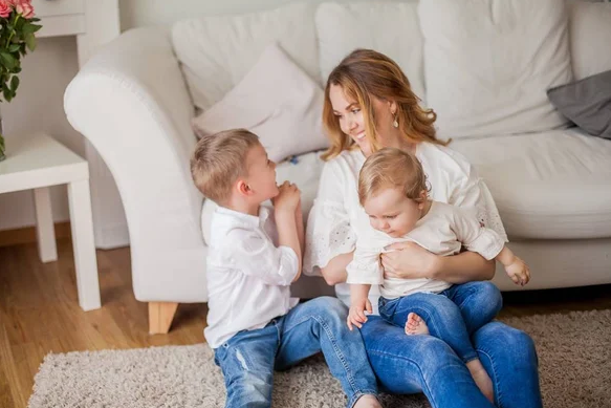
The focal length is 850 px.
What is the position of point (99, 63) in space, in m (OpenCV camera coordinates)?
(-0.59, -0.40, 2.42)

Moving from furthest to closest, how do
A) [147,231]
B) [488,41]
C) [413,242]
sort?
[488,41] > [147,231] > [413,242]

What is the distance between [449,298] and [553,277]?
25.8 inches

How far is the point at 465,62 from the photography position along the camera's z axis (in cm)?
301

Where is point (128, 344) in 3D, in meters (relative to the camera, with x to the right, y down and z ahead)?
(-0.52, 0.41, 2.50)

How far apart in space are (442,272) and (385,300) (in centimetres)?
18

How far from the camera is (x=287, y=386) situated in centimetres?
220

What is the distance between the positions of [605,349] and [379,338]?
74 cm

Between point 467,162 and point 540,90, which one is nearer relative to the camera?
point 467,162

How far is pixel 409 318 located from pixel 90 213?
1193mm

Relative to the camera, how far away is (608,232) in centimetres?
248

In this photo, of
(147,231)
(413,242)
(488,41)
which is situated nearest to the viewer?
(413,242)

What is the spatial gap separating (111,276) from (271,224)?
0.99 meters

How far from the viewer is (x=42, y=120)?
128 inches

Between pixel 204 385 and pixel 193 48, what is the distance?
48.8 inches

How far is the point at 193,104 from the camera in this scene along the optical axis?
290cm

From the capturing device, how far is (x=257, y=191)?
2.16 metres

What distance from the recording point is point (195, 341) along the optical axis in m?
2.52

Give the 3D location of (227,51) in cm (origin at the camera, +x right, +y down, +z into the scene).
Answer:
(-27, -53, 294)

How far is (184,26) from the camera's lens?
2971 mm

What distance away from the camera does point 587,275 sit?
8.41ft

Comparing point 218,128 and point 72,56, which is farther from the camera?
point 72,56
